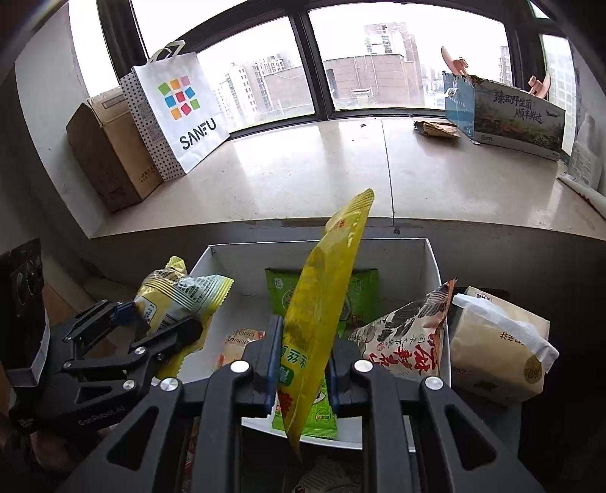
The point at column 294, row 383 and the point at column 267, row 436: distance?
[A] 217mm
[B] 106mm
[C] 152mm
A
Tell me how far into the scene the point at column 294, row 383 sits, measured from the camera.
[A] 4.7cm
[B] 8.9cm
B
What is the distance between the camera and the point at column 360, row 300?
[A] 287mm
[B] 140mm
A
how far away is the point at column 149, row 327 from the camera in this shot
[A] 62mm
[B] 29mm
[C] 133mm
C
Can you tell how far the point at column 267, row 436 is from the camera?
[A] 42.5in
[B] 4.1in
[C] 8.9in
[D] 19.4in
C
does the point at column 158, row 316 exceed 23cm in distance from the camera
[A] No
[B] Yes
A
